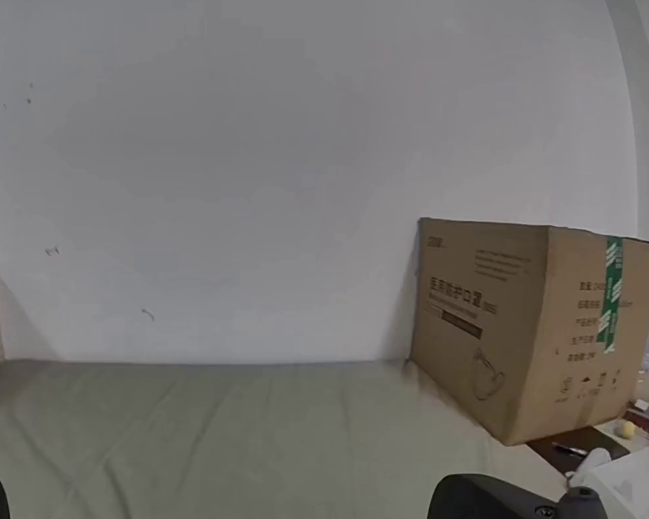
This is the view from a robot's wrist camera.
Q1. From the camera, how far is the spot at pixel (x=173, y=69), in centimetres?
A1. From the lens, the spot at pixel (x=173, y=69) is about 107.4 centimetres away.

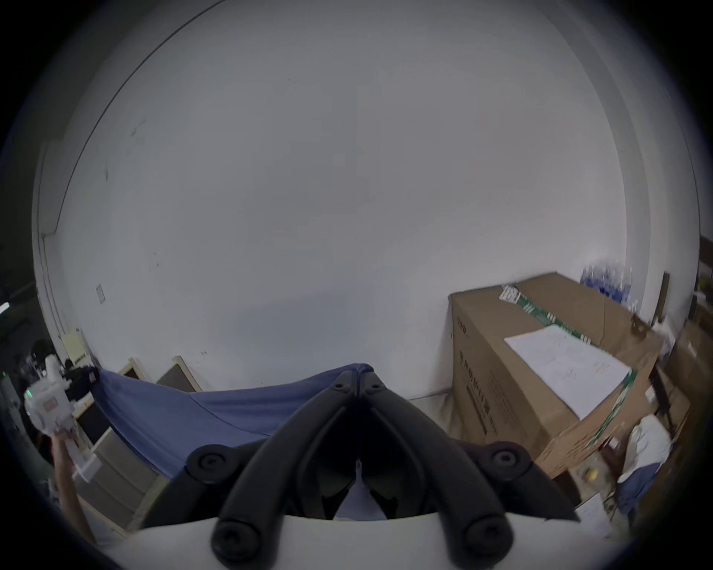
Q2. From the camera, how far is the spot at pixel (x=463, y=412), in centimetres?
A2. From the lens, the spot at pixel (x=463, y=412) is about 67.7 centimetres away.

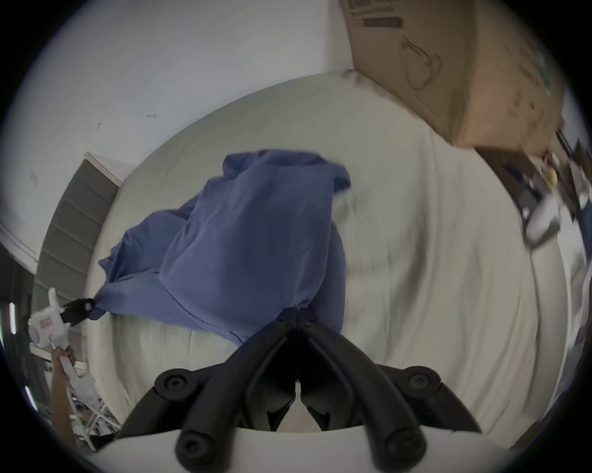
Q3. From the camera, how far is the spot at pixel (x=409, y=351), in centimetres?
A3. From the lens, the spot at pixel (x=409, y=351) is about 11.1 centimetres away.

